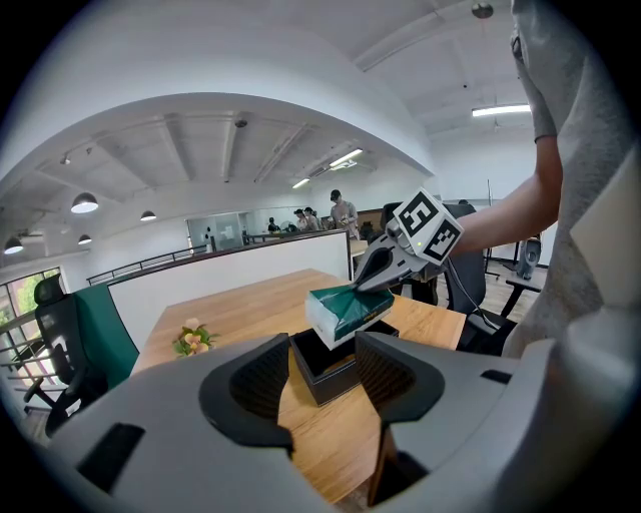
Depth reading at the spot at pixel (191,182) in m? 4.44 metres
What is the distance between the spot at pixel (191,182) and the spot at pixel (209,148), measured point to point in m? 2.24 metres
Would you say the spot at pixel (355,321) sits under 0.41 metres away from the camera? Yes
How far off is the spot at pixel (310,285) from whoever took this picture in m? 0.84 metres
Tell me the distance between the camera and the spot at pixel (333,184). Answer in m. 5.75 metres
